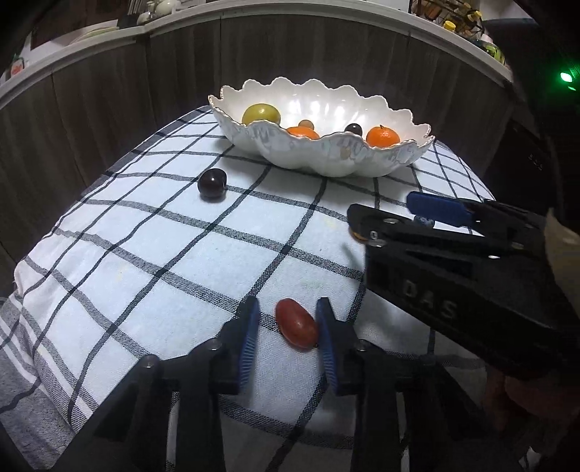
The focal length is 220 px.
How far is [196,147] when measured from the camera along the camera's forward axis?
0.830 ft

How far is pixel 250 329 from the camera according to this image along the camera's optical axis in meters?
0.10

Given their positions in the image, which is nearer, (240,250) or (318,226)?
(240,250)

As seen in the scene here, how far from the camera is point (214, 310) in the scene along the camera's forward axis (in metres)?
0.12

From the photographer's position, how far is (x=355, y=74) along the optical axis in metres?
0.50

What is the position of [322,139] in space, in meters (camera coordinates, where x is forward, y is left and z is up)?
(0.152, -0.026, 0.081)

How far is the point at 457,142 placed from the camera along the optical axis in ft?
1.72

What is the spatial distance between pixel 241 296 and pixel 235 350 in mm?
60

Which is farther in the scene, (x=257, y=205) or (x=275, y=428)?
(x=257, y=205)

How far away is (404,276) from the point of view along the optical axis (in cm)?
6.6

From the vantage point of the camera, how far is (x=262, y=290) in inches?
5.39

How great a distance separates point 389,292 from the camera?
0.07 m

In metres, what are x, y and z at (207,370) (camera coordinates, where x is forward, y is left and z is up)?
(0.060, 0.025, -0.039)

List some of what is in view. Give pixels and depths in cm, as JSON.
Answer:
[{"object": "checked cloth", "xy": [145, 253], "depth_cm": 14.6}, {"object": "red oblong fruit", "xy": [297, 324], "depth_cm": 10.9}]

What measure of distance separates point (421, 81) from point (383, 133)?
0.49 metres

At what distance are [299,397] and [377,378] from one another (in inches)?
2.20

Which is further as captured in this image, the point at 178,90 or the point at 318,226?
the point at 178,90
